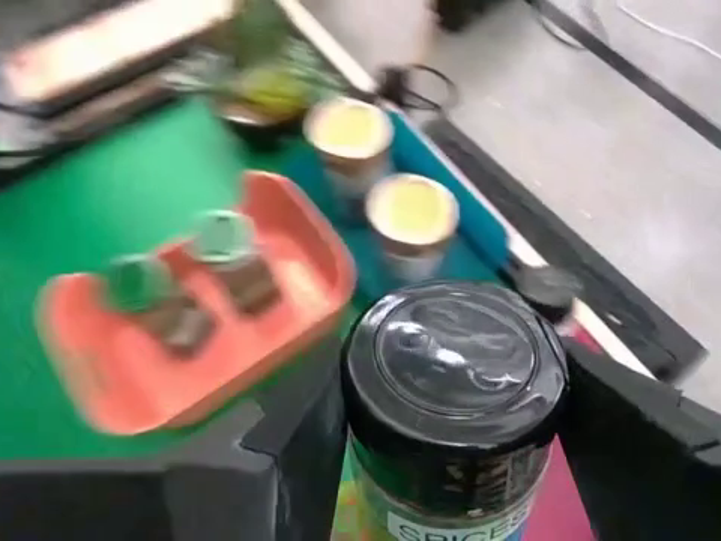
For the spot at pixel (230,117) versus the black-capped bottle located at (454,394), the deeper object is the spot at pixel (230,117).
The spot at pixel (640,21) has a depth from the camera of 1.800 meters.
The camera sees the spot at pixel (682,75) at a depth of 1.675 meters.
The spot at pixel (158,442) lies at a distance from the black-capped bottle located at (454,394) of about 0.387 meters.
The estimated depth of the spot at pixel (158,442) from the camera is 0.408 meters.
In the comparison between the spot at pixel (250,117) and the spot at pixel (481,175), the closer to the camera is the spot at pixel (250,117).
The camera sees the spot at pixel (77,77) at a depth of 0.555 meters.
